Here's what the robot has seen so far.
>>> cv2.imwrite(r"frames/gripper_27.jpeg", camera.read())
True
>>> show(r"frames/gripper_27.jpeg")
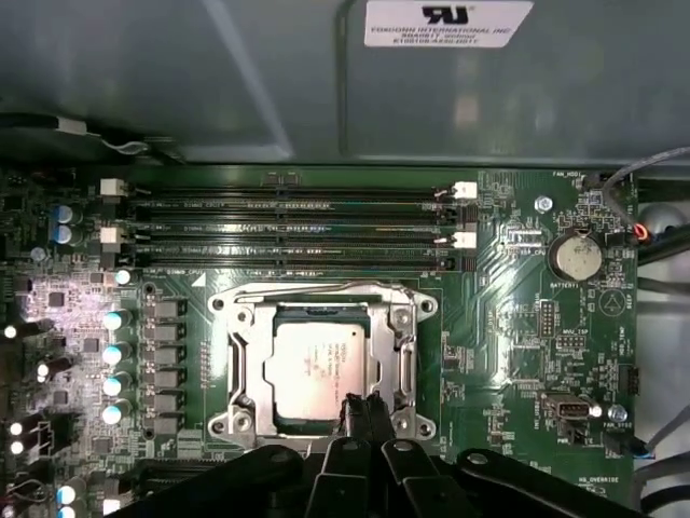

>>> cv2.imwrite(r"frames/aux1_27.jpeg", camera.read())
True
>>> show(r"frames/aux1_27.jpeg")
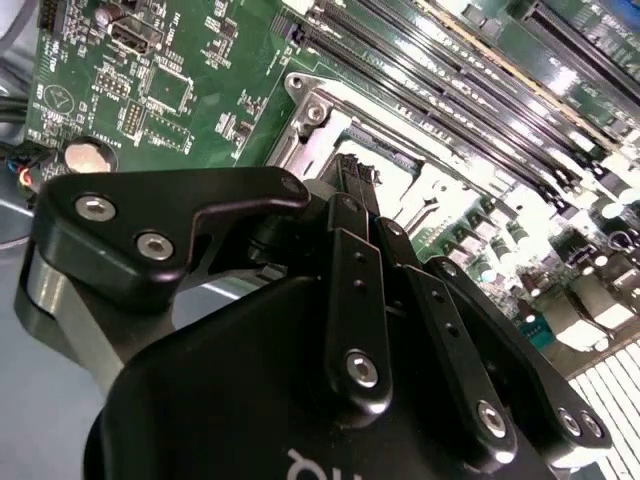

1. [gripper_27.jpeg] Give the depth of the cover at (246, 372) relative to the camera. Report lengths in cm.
~18.8cm.
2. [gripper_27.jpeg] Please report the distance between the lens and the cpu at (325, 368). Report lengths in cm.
~18.5cm.
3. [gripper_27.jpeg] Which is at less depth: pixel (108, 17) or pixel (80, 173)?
Pixel (108, 17).
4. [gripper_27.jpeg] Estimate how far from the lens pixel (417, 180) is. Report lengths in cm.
~19.0cm.
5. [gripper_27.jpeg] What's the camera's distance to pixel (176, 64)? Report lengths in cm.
~10.5cm.
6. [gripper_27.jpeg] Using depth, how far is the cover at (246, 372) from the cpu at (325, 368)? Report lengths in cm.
~3.5cm.
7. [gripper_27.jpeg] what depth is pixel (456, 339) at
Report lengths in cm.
~19.2cm.
